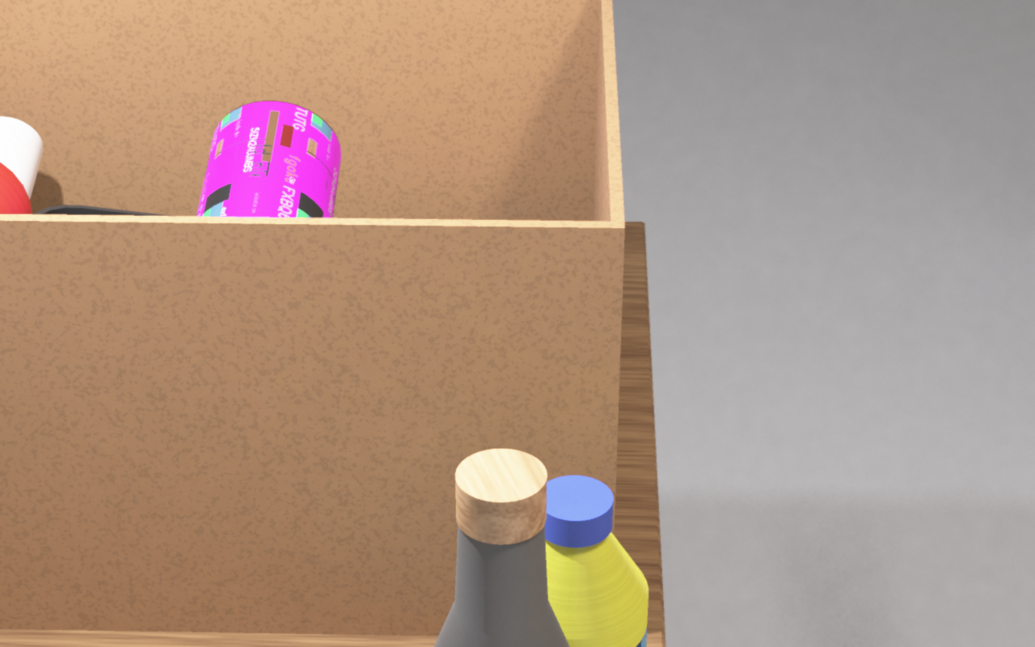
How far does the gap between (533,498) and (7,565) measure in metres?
0.371

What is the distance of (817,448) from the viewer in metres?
2.407

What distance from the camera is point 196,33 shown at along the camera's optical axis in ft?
3.538

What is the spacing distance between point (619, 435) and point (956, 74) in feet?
8.143

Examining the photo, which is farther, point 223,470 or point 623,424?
point 623,424

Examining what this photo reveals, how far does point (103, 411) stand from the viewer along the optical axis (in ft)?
2.806

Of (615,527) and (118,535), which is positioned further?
(615,527)

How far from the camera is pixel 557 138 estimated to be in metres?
1.107

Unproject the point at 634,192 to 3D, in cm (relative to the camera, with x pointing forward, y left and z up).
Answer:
(300.1, -18.1, 20.3)

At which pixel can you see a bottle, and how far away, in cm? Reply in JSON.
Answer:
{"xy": [591, 568], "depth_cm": 75.7}

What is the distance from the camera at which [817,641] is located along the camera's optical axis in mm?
2094

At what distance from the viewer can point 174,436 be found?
2.826 ft

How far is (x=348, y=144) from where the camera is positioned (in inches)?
43.77

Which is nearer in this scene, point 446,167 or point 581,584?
point 581,584

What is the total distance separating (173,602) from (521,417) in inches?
7.69

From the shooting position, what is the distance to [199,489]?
876 mm

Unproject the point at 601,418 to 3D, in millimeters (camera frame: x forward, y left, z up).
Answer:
(852, -37, -42)

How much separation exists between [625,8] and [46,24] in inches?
104.16
